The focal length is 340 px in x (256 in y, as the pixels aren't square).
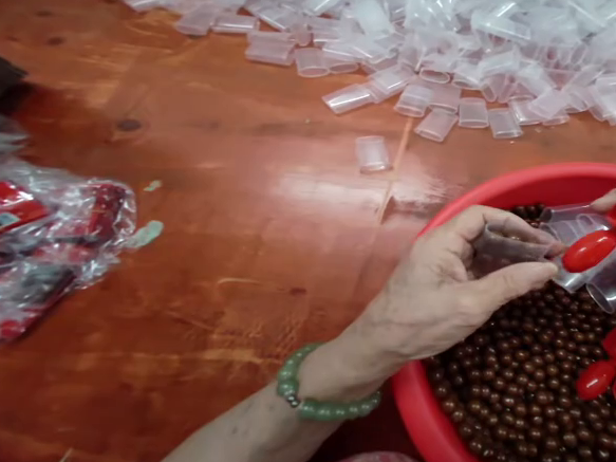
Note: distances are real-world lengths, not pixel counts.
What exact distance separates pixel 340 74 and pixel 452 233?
15.16 inches

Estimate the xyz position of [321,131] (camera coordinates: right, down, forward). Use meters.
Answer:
(0.010, -0.156, 0.424)

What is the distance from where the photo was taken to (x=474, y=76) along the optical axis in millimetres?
372

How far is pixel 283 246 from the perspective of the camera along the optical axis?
40.0 centimetres

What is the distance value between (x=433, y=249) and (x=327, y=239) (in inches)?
8.65

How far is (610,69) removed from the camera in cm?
31.0

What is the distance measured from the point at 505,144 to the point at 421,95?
0.139 metres

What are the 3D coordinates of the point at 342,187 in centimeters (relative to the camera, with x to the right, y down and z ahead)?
(3.3, -6.3, 39.9)

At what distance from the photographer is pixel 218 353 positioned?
0.390m

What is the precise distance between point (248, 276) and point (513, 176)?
0.937ft

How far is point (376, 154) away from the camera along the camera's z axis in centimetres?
38.8

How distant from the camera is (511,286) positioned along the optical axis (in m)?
0.158

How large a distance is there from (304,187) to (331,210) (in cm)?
4.9

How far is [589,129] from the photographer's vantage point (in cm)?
33.2

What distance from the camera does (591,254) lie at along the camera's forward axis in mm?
146

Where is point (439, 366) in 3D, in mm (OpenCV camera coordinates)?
(87, 125, 243)

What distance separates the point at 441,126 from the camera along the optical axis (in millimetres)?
375
